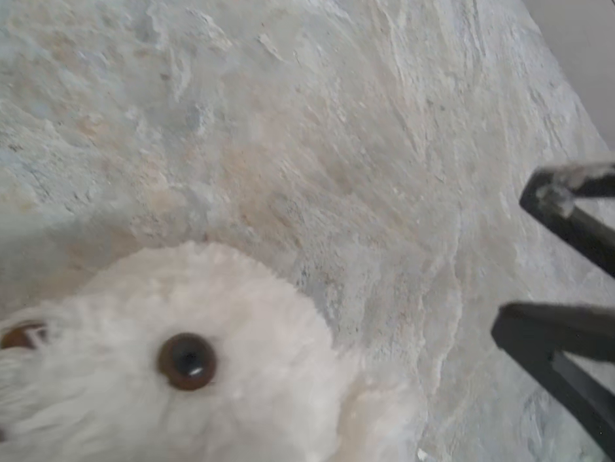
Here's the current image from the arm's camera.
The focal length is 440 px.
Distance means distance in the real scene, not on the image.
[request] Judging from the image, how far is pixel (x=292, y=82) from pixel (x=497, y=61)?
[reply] 24 cm.
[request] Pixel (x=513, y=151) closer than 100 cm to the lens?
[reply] Yep.
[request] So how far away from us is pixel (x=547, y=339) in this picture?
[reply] 11 cm.
